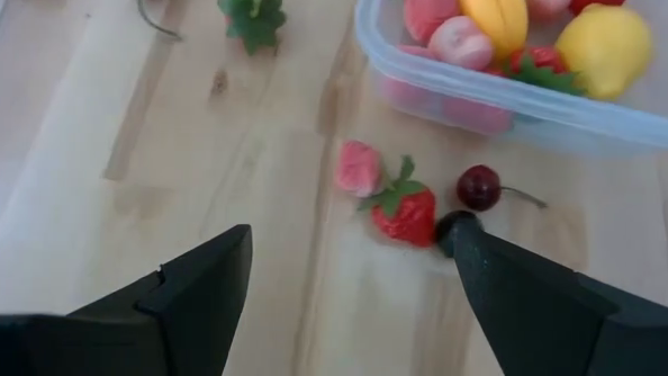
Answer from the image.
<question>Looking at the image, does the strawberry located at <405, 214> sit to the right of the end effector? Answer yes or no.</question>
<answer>yes</answer>
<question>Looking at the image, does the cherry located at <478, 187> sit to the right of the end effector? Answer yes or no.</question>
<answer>yes</answer>
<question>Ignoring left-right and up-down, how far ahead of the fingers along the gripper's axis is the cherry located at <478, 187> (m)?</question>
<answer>0.074 metres in the pointing direction.</answer>
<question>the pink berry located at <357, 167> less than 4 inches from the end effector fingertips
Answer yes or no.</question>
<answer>yes</answer>
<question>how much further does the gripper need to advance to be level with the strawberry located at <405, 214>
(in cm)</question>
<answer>6.0 centimetres along the approach axis.</answer>
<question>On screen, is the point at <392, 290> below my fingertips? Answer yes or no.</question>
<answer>Yes.</answer>
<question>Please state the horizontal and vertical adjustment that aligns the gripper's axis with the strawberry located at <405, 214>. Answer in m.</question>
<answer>Go 0.029 metres right and 0.020 metres down.</answer>
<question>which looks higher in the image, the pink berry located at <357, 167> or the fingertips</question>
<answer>In the image, the pink berry located at <357, 167> appears higher than the fingertips.</answer>
